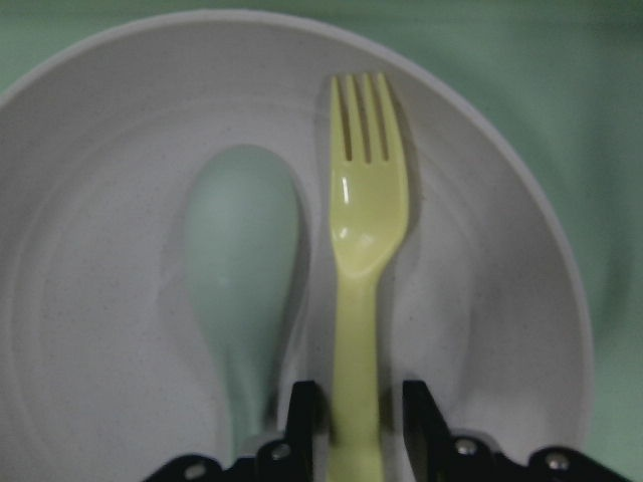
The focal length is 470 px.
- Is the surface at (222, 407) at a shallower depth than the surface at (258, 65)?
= No.
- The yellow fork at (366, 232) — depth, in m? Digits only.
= 0.140
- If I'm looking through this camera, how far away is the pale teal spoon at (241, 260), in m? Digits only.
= 0.145
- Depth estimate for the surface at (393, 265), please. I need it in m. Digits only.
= 0.149
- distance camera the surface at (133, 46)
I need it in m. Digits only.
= 0.123
